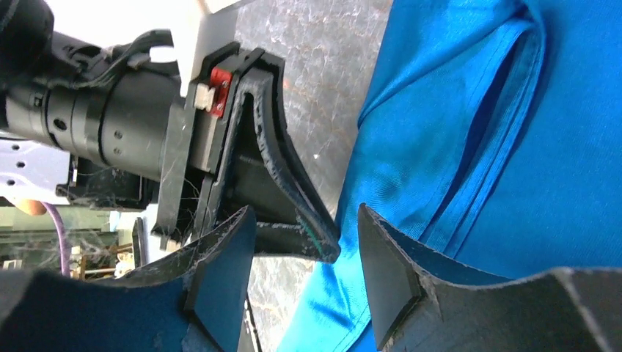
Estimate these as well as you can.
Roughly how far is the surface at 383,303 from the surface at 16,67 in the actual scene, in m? approximately 0.161 m
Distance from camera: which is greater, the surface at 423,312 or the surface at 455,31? the surface at 455,31
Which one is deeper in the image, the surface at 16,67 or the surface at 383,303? the surface at 16,67
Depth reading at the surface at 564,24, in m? approximately 0.115 m
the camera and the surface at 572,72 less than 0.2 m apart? yes
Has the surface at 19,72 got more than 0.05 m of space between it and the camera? yes
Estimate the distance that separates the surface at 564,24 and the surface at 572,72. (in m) approximately 0.018 m
